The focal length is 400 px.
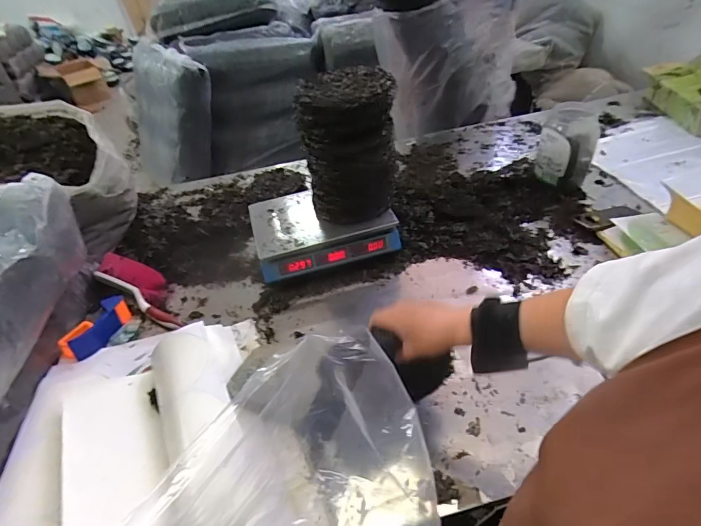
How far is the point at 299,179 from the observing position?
49.92 inches

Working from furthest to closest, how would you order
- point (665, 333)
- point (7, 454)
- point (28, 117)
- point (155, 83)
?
point (155, 83) > point (28, 117) > point (7, 454) > point (665, 333)

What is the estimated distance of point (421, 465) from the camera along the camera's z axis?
64.4 centimetres

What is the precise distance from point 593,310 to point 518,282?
0.533 meters

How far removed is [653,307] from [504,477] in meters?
0.410

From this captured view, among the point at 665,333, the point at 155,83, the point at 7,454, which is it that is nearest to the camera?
the point at 665,333

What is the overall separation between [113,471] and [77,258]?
497 mm

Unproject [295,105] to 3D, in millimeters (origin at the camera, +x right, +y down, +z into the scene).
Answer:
(-114, -330, 839)

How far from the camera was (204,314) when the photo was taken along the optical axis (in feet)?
3.060

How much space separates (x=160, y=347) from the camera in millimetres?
799

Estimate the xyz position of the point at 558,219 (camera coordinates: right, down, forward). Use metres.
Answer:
(0.544, -0.115, 1.047)

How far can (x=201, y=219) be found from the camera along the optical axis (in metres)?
1.194

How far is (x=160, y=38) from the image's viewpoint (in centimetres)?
232.9

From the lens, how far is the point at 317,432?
2.225 ft

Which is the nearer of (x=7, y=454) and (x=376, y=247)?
(x=7, y=454)

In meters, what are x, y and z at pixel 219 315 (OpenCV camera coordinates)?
(-0.301, 0.120, 0.924)

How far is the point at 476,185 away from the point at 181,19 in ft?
7.127

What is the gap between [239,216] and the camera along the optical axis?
1158 millimetres

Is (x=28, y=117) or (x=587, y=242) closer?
(x=587, y=242)

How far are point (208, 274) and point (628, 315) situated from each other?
0.913 m

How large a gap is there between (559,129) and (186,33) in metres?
2.118

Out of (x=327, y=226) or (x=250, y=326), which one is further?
(x=327, y=226)

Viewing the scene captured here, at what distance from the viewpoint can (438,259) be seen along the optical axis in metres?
0.988
